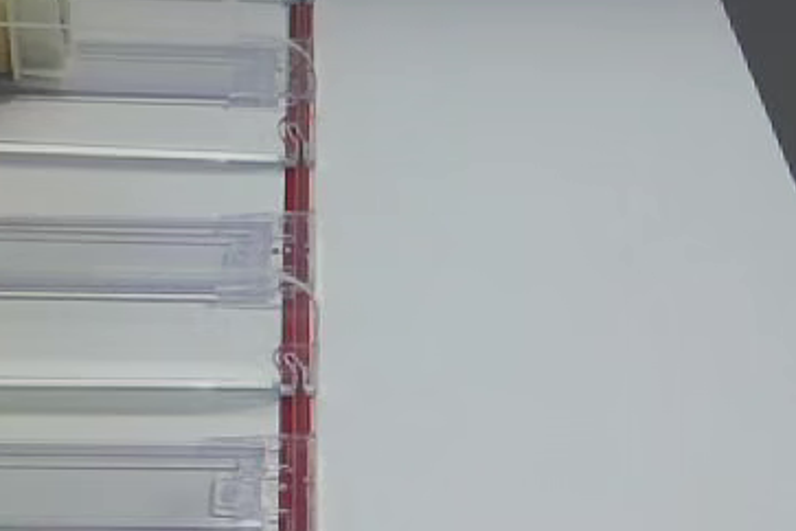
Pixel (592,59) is 0.0 centimetres above the table.
